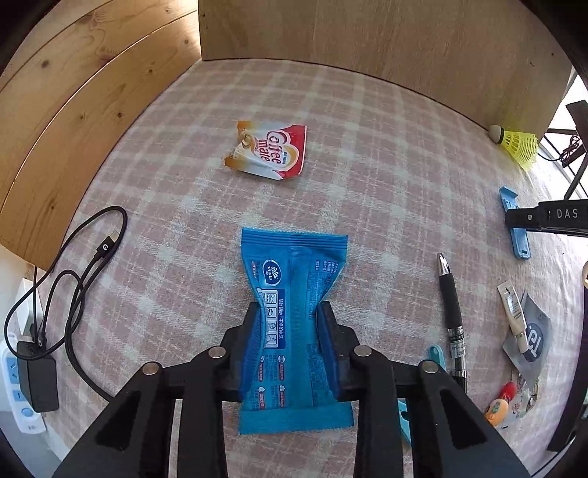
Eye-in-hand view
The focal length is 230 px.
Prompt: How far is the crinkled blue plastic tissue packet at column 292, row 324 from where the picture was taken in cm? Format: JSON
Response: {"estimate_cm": 12.0}

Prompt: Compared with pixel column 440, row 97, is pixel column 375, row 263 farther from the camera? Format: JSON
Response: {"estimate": false}

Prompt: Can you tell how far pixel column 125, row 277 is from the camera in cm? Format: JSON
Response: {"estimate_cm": 14.0}

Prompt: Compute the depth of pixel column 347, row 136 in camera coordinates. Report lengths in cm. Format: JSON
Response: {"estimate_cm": 18.3}

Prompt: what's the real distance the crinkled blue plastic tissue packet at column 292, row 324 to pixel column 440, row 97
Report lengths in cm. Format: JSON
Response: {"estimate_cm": 33.4}

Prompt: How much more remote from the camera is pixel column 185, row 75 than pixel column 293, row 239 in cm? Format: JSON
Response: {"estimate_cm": 10.0}

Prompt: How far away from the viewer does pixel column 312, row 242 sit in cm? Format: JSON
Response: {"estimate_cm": 13.7}

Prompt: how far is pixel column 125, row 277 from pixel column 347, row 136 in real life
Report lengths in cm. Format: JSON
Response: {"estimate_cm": 22.1}

